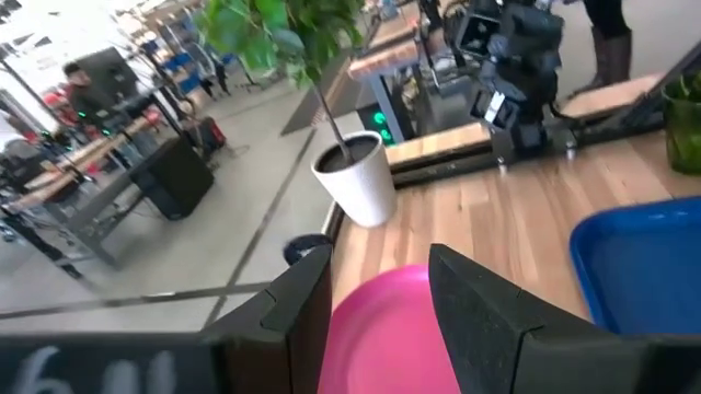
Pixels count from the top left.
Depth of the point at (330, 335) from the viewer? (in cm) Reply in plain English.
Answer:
The point at (330, 335) has a depth from the camera of 48.1 cm.
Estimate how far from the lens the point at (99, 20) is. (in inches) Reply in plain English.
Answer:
The range from the camera to the point at (99, 20) is 169.8 in.
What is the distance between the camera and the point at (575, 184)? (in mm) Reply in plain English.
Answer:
The distance between the lens and the point at (575, 184) is 546 mm.
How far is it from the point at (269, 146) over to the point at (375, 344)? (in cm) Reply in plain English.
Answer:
A straight line from the point at (269, 146) to the point at (375, 344) would be 435.5 cm long.
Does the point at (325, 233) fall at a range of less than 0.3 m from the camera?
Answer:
Nope.
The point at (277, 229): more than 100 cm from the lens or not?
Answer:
Yep.
